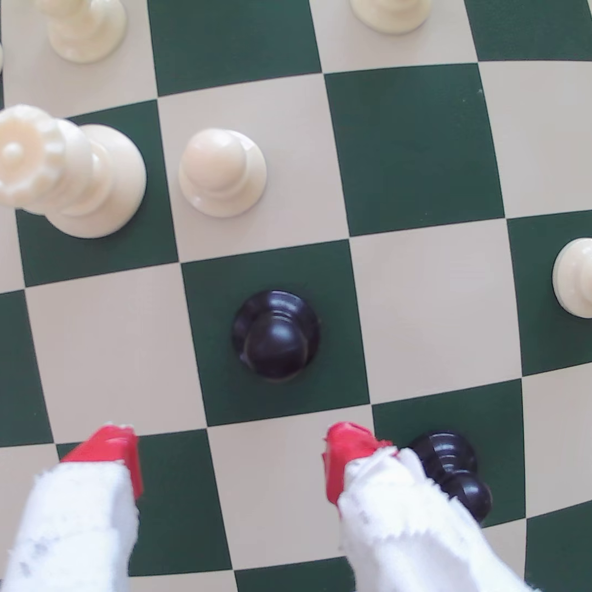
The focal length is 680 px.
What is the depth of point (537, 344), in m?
0.149
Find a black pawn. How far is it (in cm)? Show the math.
Position in the image: (278, 321)
Edge pixels: (241, 305), (310, 361)
Apparent span = √((310 − 241)² + (361 − 305)²) = 89 px
True span ≈ 1.9 cm
Depth = focal length × true span / apparent span = 680 × 1.9 / 89 = 14.5 cm
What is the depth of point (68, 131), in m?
0.108
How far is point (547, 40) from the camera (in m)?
0.142
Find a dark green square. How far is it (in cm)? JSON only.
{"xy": [409, 112], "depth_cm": 14.4}
